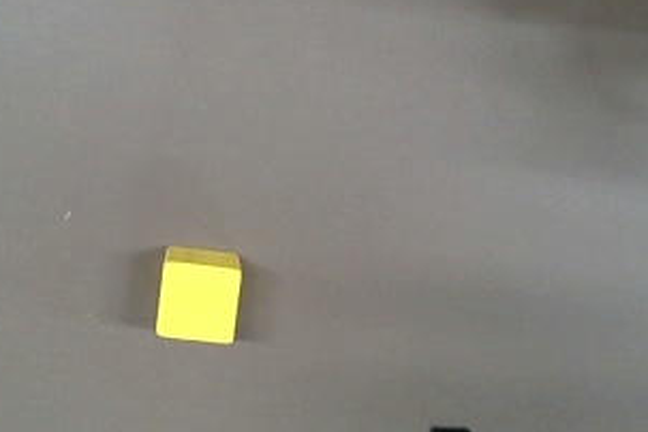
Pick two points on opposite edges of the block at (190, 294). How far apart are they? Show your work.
True size ≈ 5.2 cm
Endpoints: (160, 291), (240, 300)
Apparent size = √((240 - 160)² + (300 - 291)²) = 81 px
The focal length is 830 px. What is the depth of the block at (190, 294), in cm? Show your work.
Distance = focal length · true size / apparent size = 830 · 5.2 / 81 = 53.3 cm
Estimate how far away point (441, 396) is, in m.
0.591
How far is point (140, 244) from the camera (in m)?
0.571
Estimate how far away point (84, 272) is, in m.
0.571
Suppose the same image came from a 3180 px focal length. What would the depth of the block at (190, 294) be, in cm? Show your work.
Distance = focal length · true size / apparent size = 3180 · 5.2 / 81 = 204.1 cm
